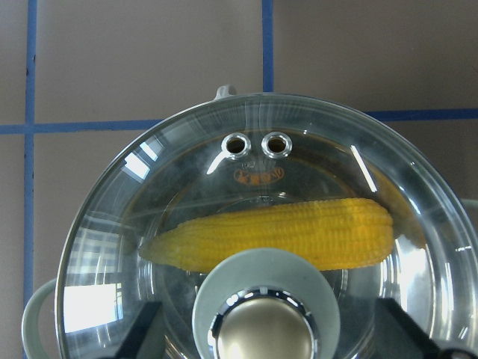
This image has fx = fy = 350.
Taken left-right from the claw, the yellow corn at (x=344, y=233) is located 56 millimetres to the right.
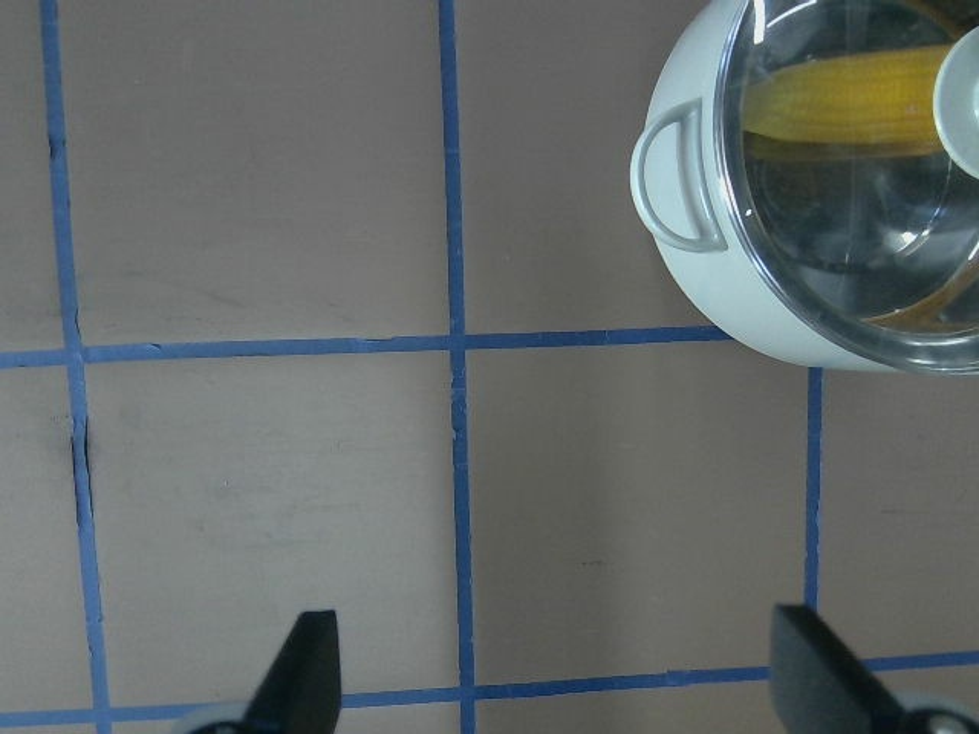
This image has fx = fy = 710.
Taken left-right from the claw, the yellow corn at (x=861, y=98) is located 181 millimetres to the right.
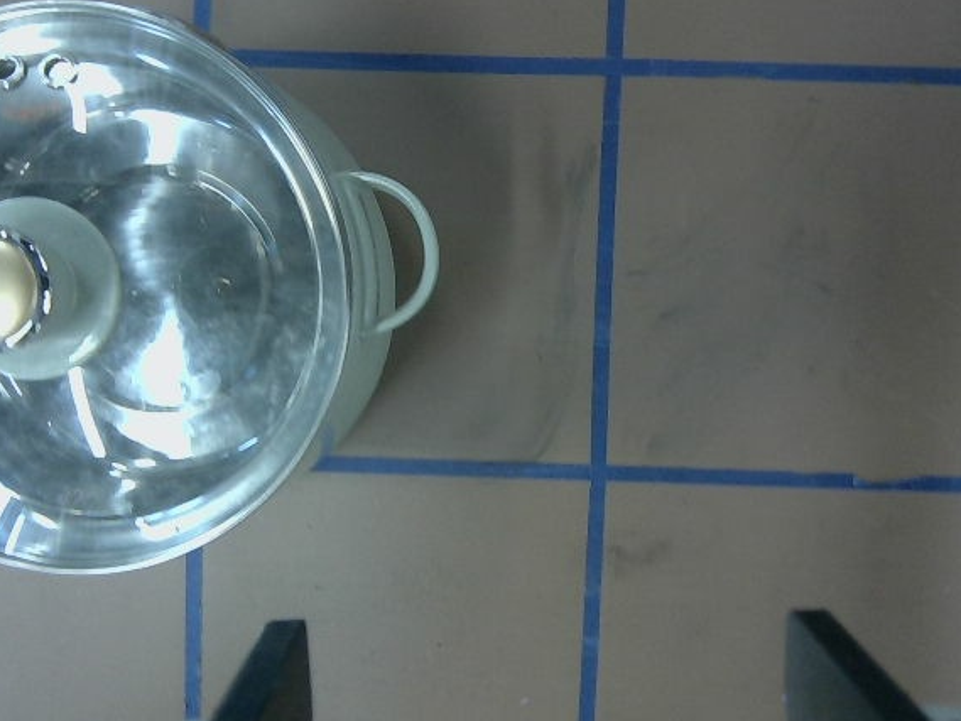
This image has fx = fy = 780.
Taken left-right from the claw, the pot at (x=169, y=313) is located 178 millimetres to the left.
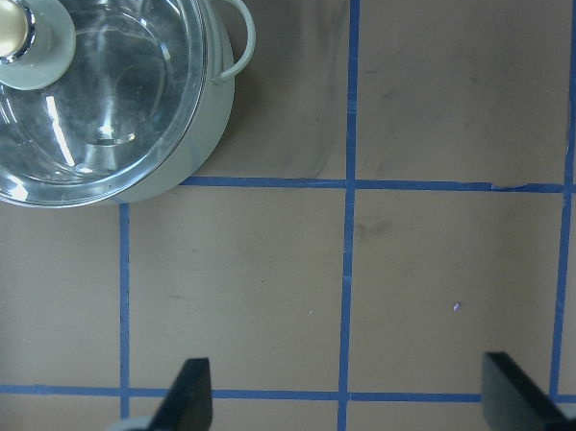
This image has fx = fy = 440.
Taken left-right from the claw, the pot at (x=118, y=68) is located 188 millimetres to the left.
